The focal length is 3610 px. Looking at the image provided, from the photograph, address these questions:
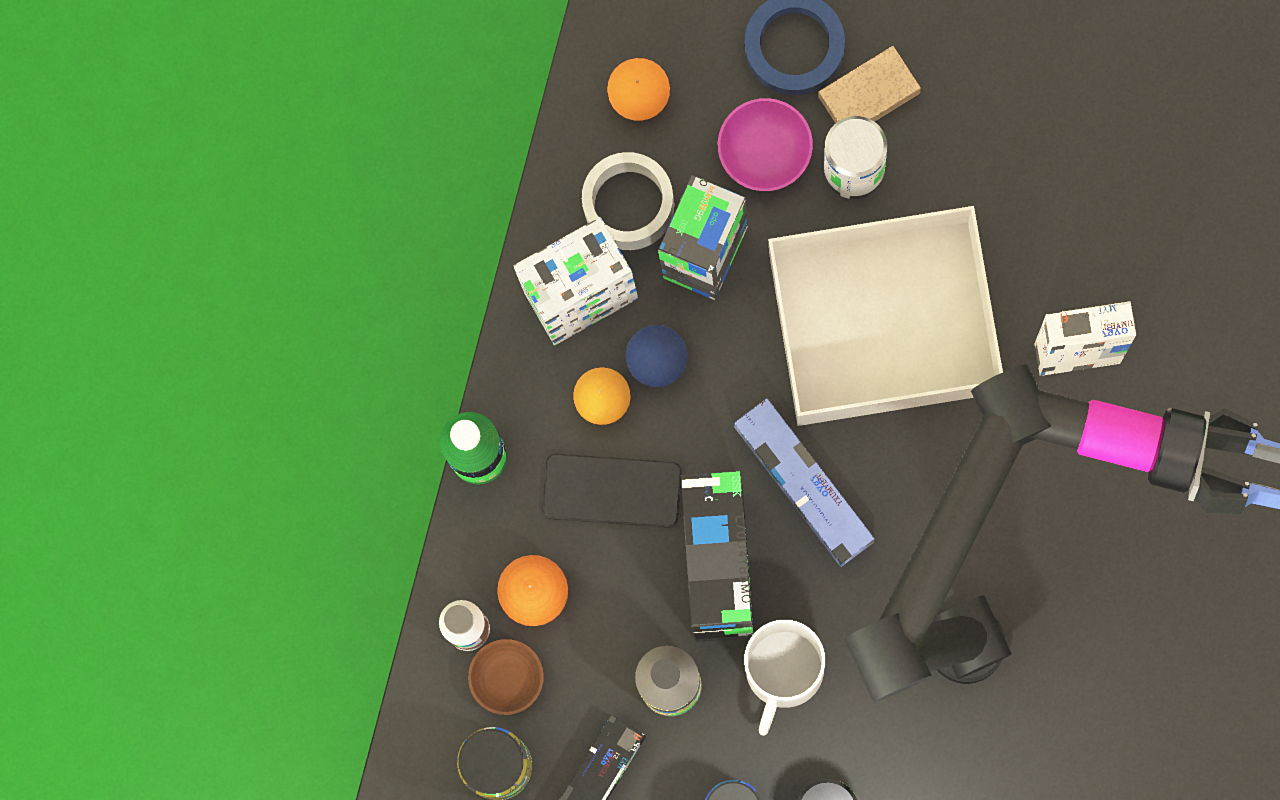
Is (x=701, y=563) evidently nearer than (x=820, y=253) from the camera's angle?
Yes

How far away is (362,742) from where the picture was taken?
15.314ft

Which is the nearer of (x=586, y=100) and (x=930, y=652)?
(x=930, y=652)

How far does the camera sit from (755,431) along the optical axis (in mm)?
3860

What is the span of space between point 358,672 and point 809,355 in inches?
40.56

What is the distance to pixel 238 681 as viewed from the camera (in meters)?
4.69

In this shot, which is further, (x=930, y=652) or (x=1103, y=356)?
(x=1103, y=356)

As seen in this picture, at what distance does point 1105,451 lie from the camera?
3531 millimetres

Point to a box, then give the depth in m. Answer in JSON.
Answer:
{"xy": [804, 482], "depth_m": 3.850}

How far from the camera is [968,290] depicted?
391.0cm

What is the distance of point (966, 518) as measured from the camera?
3.50m

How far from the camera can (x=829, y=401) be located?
3.90 m

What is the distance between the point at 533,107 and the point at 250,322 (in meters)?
0.47

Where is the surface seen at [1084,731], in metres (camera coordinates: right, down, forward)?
(0.472, 0.352, 3.836)

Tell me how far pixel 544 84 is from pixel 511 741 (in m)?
1.29

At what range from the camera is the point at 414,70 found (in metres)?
4.80

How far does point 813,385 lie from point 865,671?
0.52 meters

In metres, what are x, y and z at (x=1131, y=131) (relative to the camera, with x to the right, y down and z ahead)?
(0.535, -0.292, 3.932)
